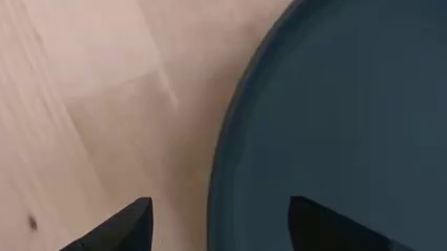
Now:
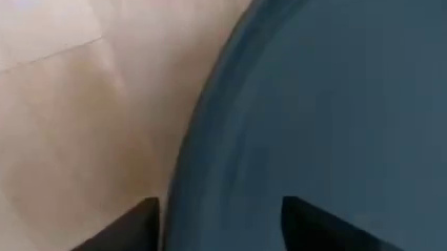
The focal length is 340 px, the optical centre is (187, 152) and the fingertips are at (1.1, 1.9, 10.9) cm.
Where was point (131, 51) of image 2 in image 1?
[182, 74]
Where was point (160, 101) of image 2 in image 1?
[201, 110]
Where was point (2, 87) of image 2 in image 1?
[99, 104]
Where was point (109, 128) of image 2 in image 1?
[167, 131]
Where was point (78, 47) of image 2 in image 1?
[145, 76]
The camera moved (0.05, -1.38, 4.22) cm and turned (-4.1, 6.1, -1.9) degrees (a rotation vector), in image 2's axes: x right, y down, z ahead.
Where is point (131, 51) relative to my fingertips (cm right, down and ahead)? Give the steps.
Same point in image 1: (182, 74)
Lens distortion: small
With the camera's turn undone = (182, 74) rotated by (4.1, -6.1, 1.9) degrees = (148, 47)
Disparity in x = 148 − 131 = 17 px
Pixels from centre = 148 − 187 = -39 px
Depth = (focal length × move right − pixels from centre × move ahead) / disparity = (340 × 0.05 − (-39) × 4.22) / 17 = (17 − (-164.58)) / 17 = 181.58 / 17 = 10.7 cm
Right of the camera = (x − centre x) × depth / focal length = (131 − 187) × 10.7 / 340 = -1.8 cm
Down from the camera = (y − centre y) × depth / focal length = (51 − 152) × 10.7 / 340 = -3.2 cm
From the fingertips = (right, down, depth) − fingertips = (-1.8, -3.2, 10.7) − (1.1, 1.9, 10.9) = (-2.9, -5.1, -0.2) cm
Is that point where the fingertips would close? no
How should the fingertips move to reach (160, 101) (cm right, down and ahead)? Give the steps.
Same point in image 1: (201, 110)
Lens distortion: small
With the camera's turn undone = (201, 110) rotated by (4.1, -6.1, 1.9) degrees = (167, 85)
Disparity in y = 85 − 101 = -16 px
Pixels from centre = 85 − 152 = -67 px
Depth = (focal length × move down − pixels from centre × move ahead) / disparity = (340 × (-1.38) − (-67) × 4.22) / (-16) = (-469.2 − (-282.74)) / (-16) = -186.46 / (-16) = 11.7 cm
Right of the camera = (x − centre x) × depth / focal length = (160 − 187) × 11.7 / 340 = -0.9 cm
Down from the camera = (y − centre y) × depth / focal length = (101 − 152) × 11.7 / 340 = -1.8 cm
From the fingertips = (right, down, depth) − fingertips = (-0.9, -1.8, 11.7) − (1.1, 1.9, 10.9) = (-2.0, -3.7, 0.8) cm
Is that point where the fingertips would close? no
